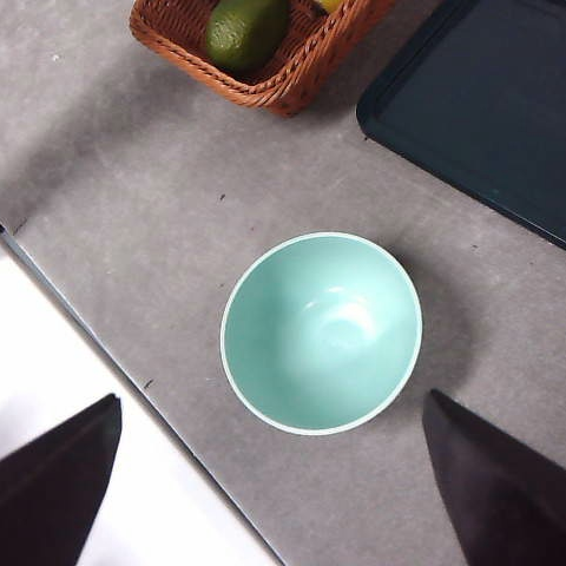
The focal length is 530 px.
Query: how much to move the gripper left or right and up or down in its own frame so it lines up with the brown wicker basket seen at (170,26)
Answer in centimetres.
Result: Shift 9.0 centimetres to the left and 11.1 centimetres up.
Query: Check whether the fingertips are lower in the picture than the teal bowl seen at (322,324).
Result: Yes.
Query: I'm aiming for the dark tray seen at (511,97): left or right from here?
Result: Right.
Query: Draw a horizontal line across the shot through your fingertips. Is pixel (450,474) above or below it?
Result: Pixel (450,474) appears below the fingertips in the shot.
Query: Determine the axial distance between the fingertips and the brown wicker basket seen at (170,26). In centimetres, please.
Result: 41.8 centimetres or so.
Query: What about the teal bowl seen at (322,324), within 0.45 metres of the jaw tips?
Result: yes
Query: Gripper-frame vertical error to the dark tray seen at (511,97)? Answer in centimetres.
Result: The TCP, moving up or down in the gripper frame to center on the dark tray seen at (511,97), needs to go 5.7 centimetres up.
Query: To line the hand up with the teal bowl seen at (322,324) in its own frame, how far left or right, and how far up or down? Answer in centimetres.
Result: The in-plane displacement from the gripper axis to the teal bowl seen at (322,324) amounts to 3.4 centimetres to the right and 8.6 centimetres down.
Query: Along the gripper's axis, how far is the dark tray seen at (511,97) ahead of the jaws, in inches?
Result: 11.2 inches in the pointing direction.
